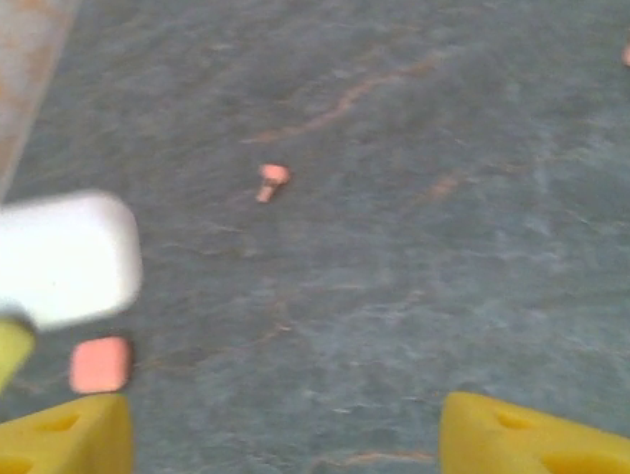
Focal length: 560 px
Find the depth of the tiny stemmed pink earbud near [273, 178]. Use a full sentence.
Relative to the camera, the tiny stemmed pink earbud near [273, 178] sits at a depth of 440 millimeters.
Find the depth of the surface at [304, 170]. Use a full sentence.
Relative to the camera, the surface at [304, 170] sits at a depth of 441 millimeters.
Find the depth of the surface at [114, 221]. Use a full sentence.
Relative to the camera, the surface at [114, 221] sits at a depth of 186 millimeters.
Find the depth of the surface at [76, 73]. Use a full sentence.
Relative to the camera, the surface at [76, 73] sits at a depth of 658 millimeters.
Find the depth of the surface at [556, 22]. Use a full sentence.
Relative to the camera, the surface at [556, 22] sits at a depth of 373 millimeters.
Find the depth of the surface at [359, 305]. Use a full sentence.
Relative to the camera, the surface at [359, 305] sits at a depth of 386 millimeters.
